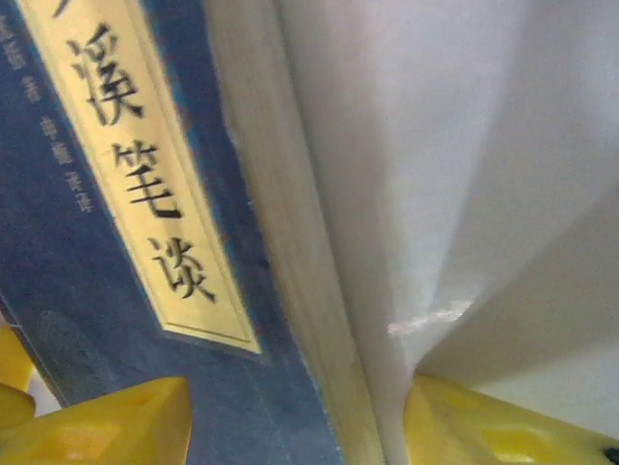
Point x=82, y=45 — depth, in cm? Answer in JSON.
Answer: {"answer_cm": 7.0}
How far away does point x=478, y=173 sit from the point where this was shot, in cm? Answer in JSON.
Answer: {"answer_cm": 6.5}
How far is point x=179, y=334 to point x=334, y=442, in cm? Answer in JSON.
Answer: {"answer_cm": 4.0}
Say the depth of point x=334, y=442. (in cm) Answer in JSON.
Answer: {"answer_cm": 8.8}
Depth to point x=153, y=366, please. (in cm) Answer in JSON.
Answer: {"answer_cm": 11.0}
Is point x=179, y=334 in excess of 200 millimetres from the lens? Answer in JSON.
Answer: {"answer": false}
